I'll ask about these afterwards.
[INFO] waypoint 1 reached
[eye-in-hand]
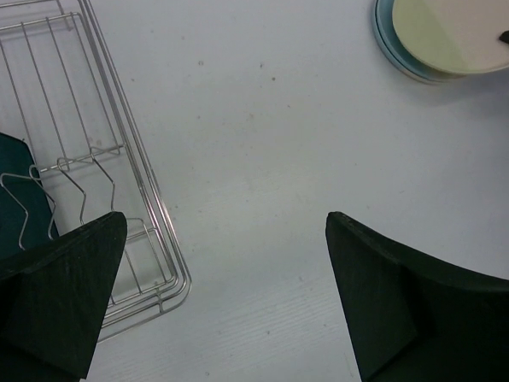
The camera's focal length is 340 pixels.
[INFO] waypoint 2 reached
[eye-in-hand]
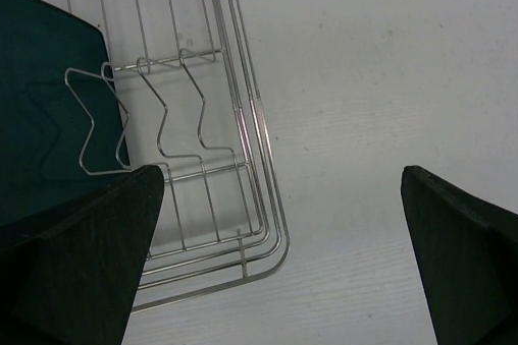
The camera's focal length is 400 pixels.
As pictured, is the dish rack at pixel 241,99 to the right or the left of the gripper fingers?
Left

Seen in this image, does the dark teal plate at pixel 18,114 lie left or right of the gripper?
Left

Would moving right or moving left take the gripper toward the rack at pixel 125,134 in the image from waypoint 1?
Left

